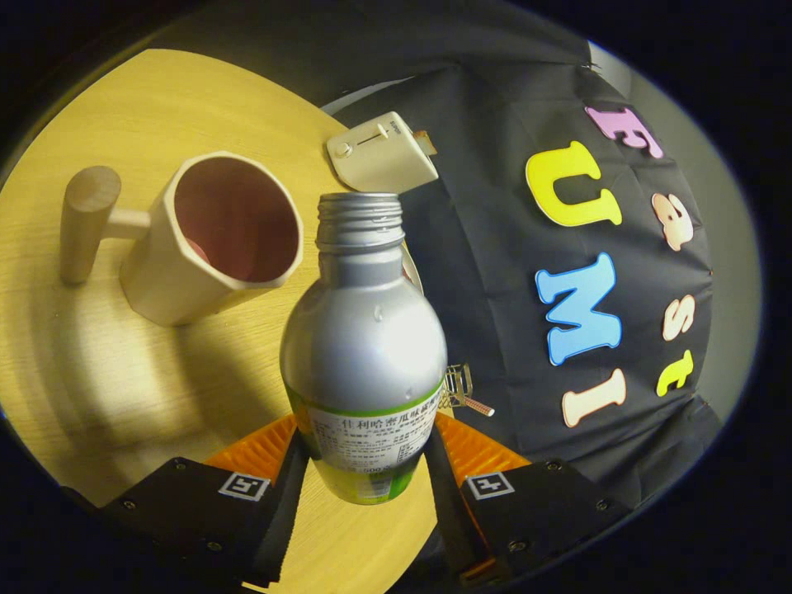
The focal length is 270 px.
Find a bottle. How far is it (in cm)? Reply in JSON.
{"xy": [361, 349], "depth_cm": 7.5}
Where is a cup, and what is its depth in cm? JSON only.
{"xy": [215, 254], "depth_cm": 16.6}
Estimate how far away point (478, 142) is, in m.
0.62
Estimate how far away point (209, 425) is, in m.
0.14
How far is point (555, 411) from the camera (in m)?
0.67
